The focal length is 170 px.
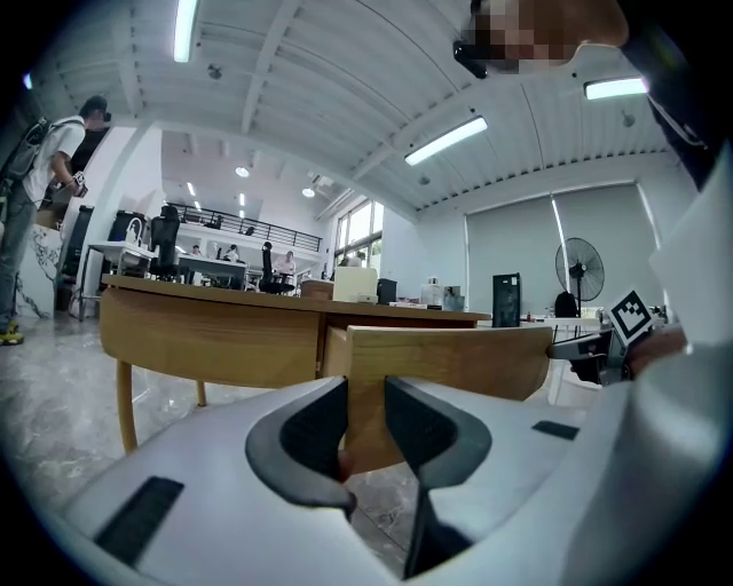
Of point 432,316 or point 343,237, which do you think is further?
point 343,237

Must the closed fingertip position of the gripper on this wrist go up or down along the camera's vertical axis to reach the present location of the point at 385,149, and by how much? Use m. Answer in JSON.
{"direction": "up", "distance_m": 2.190}

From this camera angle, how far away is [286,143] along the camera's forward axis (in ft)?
6.689

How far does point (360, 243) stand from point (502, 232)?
15.248ft

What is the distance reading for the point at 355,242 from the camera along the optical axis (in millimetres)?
6493

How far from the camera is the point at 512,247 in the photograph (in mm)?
2574

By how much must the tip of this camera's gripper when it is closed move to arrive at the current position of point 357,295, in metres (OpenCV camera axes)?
(-0.023, -0.047, 0.228)

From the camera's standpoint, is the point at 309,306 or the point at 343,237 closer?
the point at 309,306

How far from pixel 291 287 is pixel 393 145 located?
2.844 m

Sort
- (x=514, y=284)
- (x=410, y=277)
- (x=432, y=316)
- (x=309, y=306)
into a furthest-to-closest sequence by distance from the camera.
(x=410, y=277) > (x=514, y=284) > (x=432, y=316) > (x=309, y=306)

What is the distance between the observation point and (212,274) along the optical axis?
1422 millimetres

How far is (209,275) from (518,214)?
482.5 centimetres

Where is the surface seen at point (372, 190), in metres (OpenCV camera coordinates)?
(0.143, -2.015, 3.124)

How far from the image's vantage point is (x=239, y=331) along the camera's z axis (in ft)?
0.683

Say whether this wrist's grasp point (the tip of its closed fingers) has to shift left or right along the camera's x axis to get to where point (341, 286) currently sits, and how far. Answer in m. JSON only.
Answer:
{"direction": "left", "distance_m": 0.074}

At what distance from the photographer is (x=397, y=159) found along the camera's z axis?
8.160ft

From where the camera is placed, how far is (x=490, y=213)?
288.4cm

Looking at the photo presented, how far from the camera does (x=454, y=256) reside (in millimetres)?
3321

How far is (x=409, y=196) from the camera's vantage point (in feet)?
11.549

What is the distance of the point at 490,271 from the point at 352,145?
10.781 feet

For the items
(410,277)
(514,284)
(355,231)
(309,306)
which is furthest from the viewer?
(355,231)

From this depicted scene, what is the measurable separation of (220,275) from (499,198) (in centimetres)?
453.0

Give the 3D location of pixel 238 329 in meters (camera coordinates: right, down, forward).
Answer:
(-0.177, 0.051, 0.208)

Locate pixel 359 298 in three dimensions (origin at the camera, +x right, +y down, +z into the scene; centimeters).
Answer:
(-1.3, 1.1, 33.6)

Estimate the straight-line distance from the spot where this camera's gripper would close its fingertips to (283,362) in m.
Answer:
0.184

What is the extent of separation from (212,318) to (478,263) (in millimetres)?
3801
